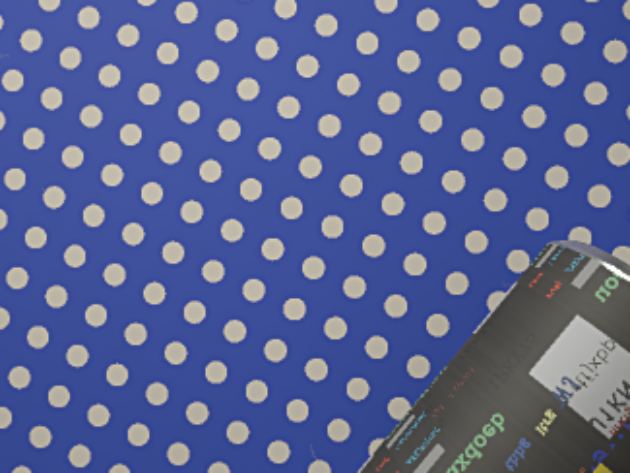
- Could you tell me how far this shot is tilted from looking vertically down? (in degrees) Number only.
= 9
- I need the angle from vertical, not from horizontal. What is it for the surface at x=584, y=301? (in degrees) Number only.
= 54
